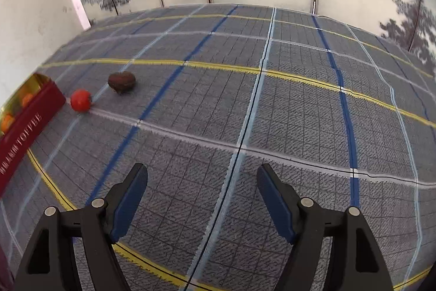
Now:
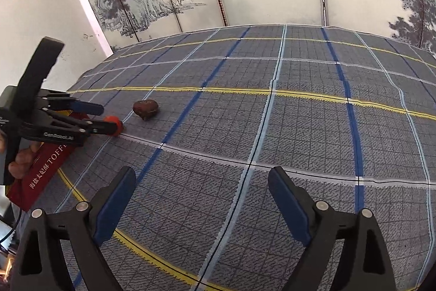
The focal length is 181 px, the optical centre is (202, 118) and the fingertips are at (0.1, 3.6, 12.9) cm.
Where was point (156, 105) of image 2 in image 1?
[133, 78]
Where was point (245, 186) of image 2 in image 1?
[235, 173]
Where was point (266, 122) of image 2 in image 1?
[256, 102]
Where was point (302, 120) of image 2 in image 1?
[295, 104]
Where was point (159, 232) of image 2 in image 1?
[138, 225]
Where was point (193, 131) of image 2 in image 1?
[174, 107]
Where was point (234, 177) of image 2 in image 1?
[222, 162]
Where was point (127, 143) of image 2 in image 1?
[100, 119]
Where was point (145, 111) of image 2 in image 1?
[121, 84]
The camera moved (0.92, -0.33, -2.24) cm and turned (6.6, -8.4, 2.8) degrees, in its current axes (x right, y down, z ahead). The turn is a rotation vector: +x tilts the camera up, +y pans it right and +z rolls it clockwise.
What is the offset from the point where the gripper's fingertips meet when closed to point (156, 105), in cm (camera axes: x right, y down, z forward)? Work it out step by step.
Match in image 1: (133, 78)
Lens distortion: small
Without the rotation = (133, 78) rotated by (-6.6, 8.4, -2.8) degrees = (162, 103)
Disparity in x = 162 - 156 = 6 px, too small to triangulate
Depth ≈ 25.2 cm
Right of the camera ≈ -6.5 cm
Down from the camera ≈ -2.0 cm
From the fingertips = (right, down, depth) - fingertips = (-6.5, -2.0, 25.2) - (0.1, 3.6, 12.9) = (-6.6, -5.6, 12.3) cm
Between the fingers? no
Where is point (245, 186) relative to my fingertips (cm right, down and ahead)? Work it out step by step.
Match in image 1: (235, 173)
Lens distortion: small
Without the rotation = (235, 173) rotated by (-6.6, 8.4, -2.8) degrees = (269, 197)
Disparity in x = 269 - 245 = 24 px
Pixels from centre = 269 - 202 = 67 px
Depth = (focal length · move right - pixels from centre · move ahead) / disparity = (181 · 0.92 - 67 · (-2.24)) / 24 = (166.52 - (-150.08)) / 24 = 316.6 / 24 = 13.2 cm
Right of the camera ≈ 3.4 cm
Down from the camera ≈ 5.3 cm
From the fingertips = (right, down, depth) - fingertips = (3.4, 5.3, 13.2) - (0.1, 3.6, 12.9) = (3.3, 1.7, 0.3) cm
Between the fingers? maybe
